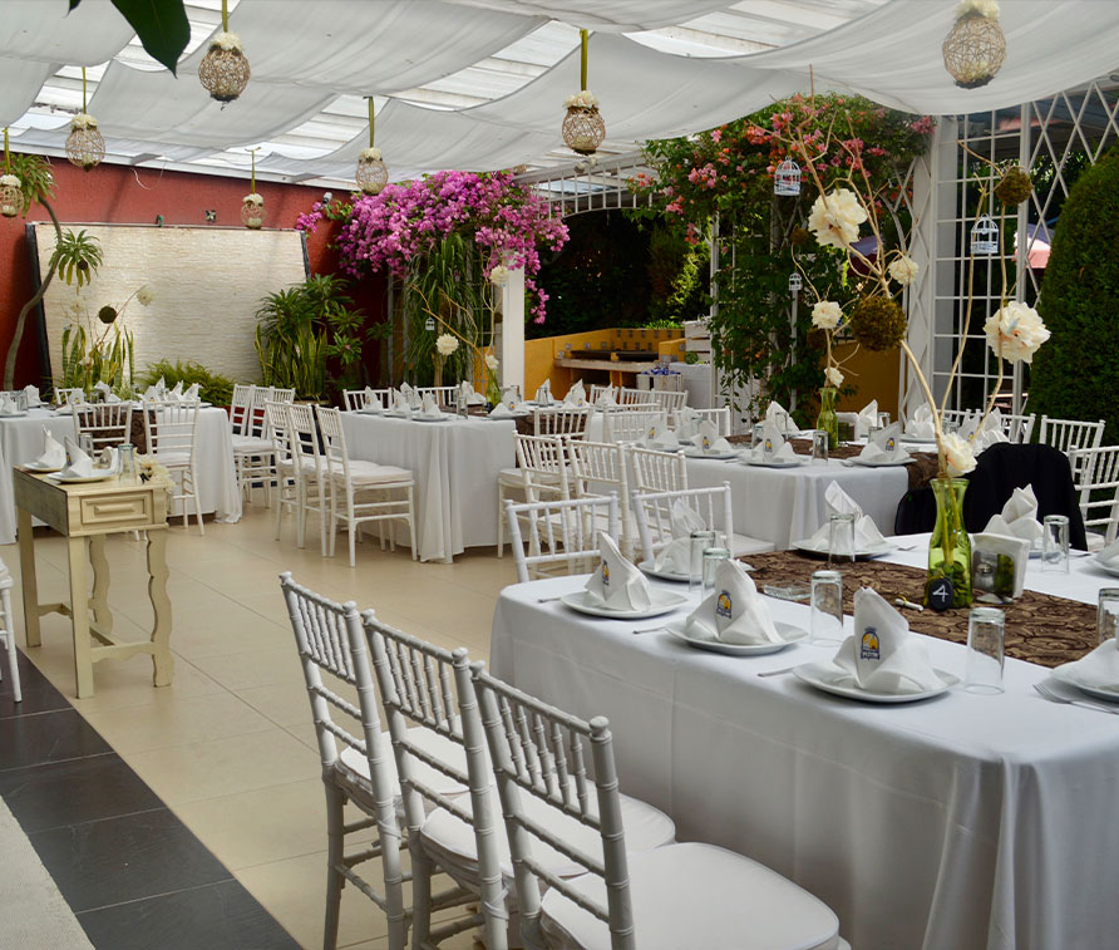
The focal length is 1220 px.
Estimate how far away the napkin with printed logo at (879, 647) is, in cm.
228.7
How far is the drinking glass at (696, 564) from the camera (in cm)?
314.3
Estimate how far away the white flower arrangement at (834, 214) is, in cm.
277.7
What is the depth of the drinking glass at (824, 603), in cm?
264.7
